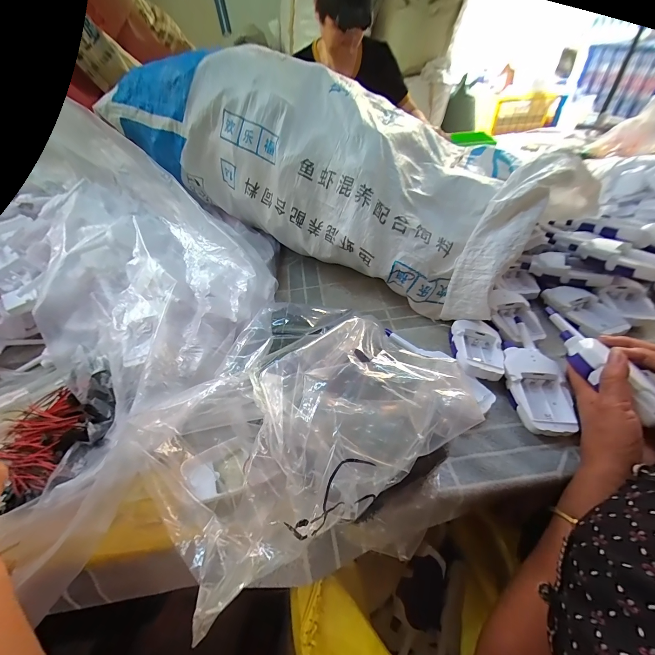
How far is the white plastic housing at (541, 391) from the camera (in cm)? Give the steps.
Opposite edges: (524, 347), (553, 436)
Real size ~ 11.4 cm
Size in pixels = sqrt((553 - 524)**2 + (436 - 347)**2) = 94 px
Focal length ~ 290 px
Distance from the camera = focal length * real size / size in pixels = 290 * 11.4 / 94 = 35.2 cm
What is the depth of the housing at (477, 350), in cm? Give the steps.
Opposite edges: (478, 320), (478, 378)
Real size ~ 8.0 cm
Size in pixels = 378 - 320 = 58 px
Distance from the camera = focal length * real size / size in pixels = 290 * 8.0 / 58 = 40.0 cm
